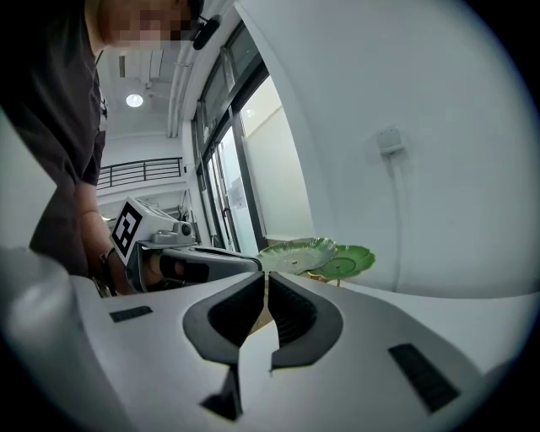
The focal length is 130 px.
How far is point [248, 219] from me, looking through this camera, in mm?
1740 mm.
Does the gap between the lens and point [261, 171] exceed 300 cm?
No.
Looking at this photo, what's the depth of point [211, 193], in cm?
281.9 cm.
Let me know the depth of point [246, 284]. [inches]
3.3 in.
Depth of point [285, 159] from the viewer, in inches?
42.7 in.
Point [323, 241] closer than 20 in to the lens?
Yes.
